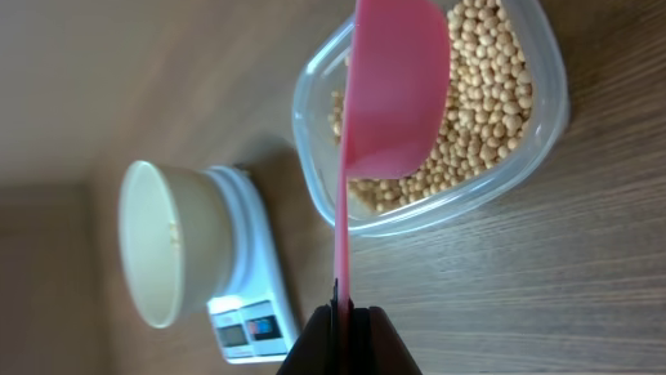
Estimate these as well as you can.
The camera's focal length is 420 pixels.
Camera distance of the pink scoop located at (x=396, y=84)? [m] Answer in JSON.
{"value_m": 0.125}
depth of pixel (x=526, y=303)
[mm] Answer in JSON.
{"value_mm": 240}
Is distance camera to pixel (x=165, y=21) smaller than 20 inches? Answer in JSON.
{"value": false}
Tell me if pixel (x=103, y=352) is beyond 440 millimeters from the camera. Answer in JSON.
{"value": true}
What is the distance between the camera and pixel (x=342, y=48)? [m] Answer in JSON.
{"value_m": 0.244}
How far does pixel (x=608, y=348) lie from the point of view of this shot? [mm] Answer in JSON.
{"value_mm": 209}
